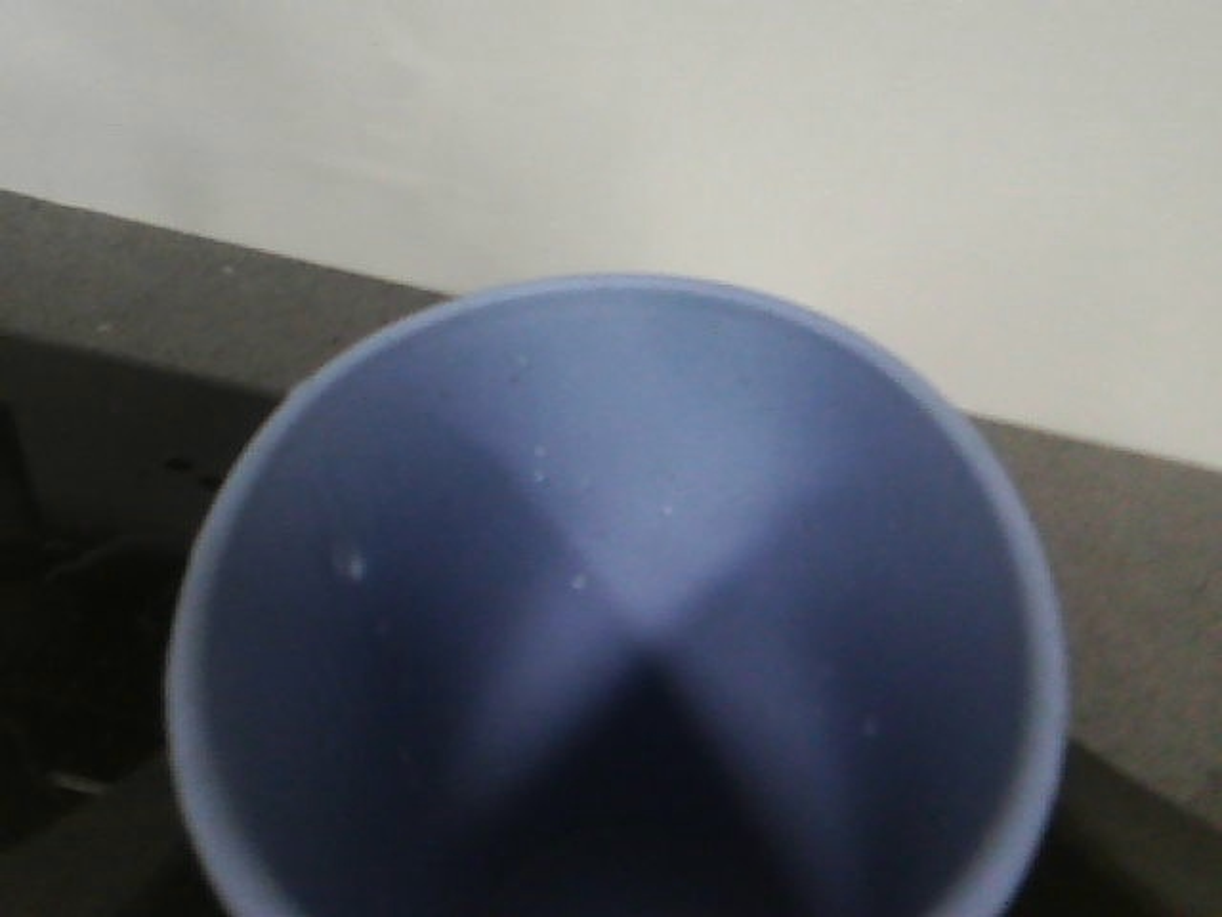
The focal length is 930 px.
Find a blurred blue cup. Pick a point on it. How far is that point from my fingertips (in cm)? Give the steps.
Where the fingertips would meet: pixel (623, 692), depth ≈ 11.7 cm
Blurred blue cup: pixel (623, 610), depth ≈ 13.9 cm
Forward = object depth - fingertip depth = 13.9 - 11.7 = 2.2 cm
Right of the fingertips ≈ 0.0 cm
Down from the fingertips ≈ -0.6 cm
Total distance = √(forward² + right² + down²) = √(2.2² + 0.0² + (-0.6)²) = 2.3 cm
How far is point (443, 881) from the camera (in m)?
0.065
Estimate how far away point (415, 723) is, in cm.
11.8
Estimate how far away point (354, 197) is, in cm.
41.1
